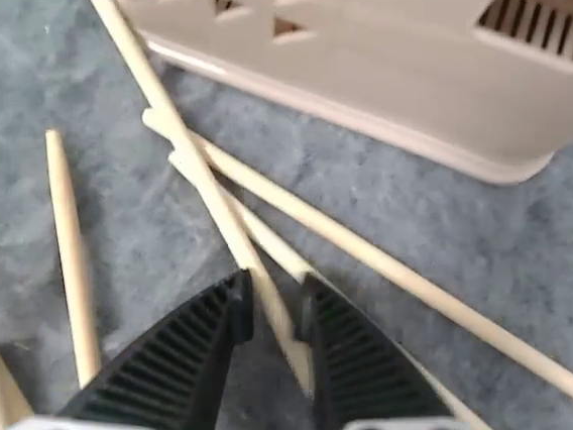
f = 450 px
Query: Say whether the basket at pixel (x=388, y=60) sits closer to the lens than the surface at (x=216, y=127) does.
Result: Yes.
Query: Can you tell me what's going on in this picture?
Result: A dark two-fingered gripper hovers over several thin, pale sticks scattered on a flat surface, with a slotted plastic object near the top.
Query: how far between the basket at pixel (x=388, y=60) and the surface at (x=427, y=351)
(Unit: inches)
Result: About 3.2 inches.
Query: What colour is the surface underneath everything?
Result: The surface is a mottled grey.
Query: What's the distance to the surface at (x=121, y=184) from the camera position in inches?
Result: About 5.3 inches.
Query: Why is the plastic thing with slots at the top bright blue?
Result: It's not blue; it's a pale pinkish beige.
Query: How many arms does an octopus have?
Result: An octopus has eight arms.
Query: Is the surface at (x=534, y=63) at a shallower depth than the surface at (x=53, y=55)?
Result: Yes.
